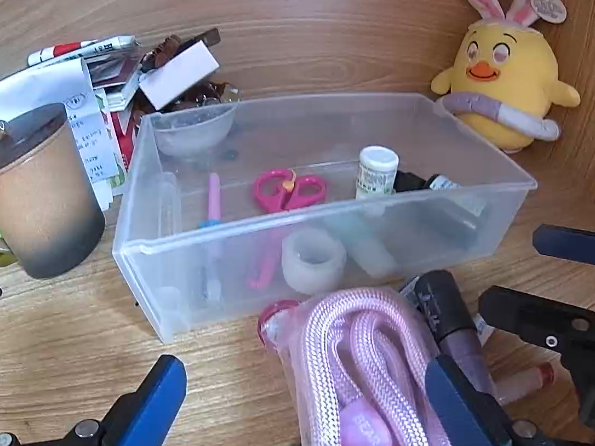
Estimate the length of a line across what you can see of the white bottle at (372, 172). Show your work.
Physical size ≈ 2.7 cm
Endpoints: (358, 171), (396, 175)
Size in the image = √((396 - 358)² + (175 - 171)²) = 38 px
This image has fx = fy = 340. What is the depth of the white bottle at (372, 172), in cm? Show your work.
Depth = focal length · physical size / size in the image = 340 · 2.7 / 38 = 24.2 cm
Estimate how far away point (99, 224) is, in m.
0.234
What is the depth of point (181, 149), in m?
0.258
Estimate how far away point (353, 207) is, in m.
0.155
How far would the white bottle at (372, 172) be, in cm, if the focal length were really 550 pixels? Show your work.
Depth = focal length · physical size / size in the image = 550 · 2.7 / 38 = 39.1 cm
